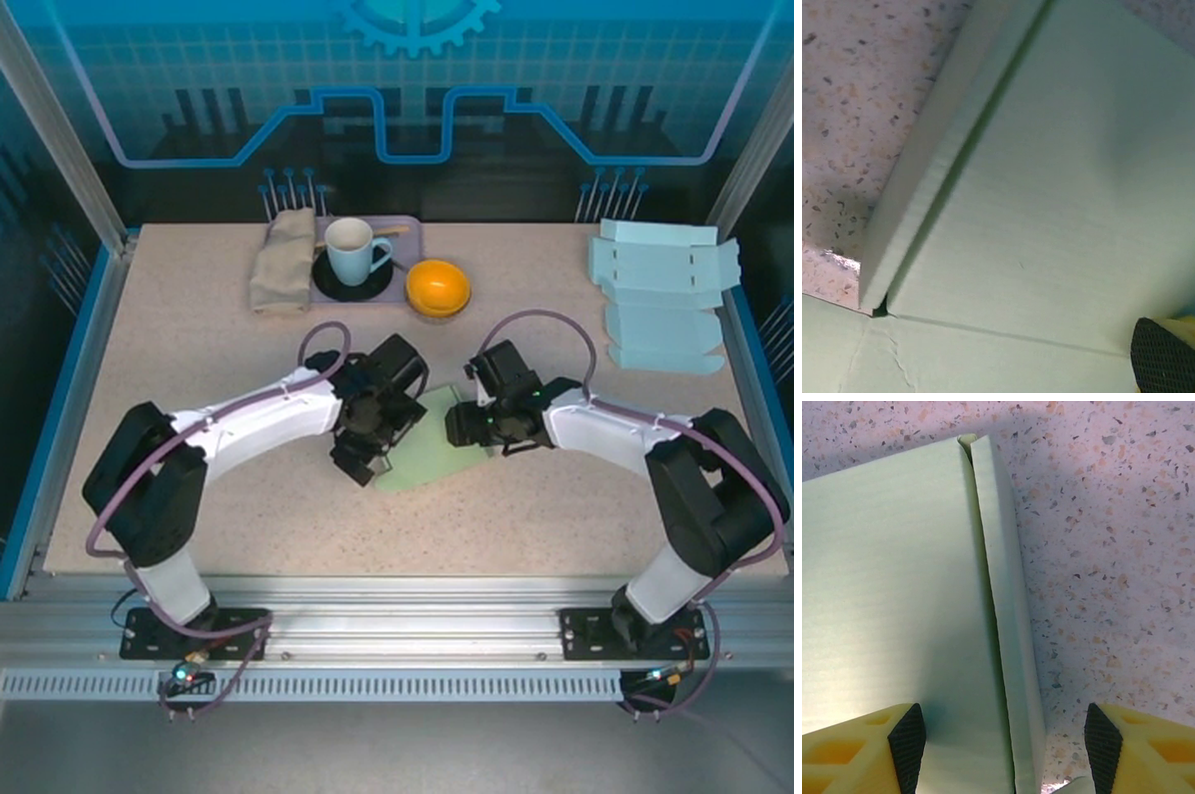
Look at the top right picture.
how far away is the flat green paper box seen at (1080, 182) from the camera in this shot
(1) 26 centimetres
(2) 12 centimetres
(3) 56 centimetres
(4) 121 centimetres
(2) 12 centimetres
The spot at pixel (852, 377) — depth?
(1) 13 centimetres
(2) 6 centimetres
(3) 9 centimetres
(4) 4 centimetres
(1) 13 centimetres
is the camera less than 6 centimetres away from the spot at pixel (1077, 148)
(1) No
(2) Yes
(1) No
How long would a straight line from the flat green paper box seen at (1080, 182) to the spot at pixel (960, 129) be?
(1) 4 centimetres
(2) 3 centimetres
(1) 4 centimetres
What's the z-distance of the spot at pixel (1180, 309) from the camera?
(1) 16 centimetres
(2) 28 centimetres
(1) 16 centimetres
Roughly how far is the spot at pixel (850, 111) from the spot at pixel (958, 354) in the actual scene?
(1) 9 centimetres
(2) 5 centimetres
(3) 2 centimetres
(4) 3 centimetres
(1) 9 centimetres
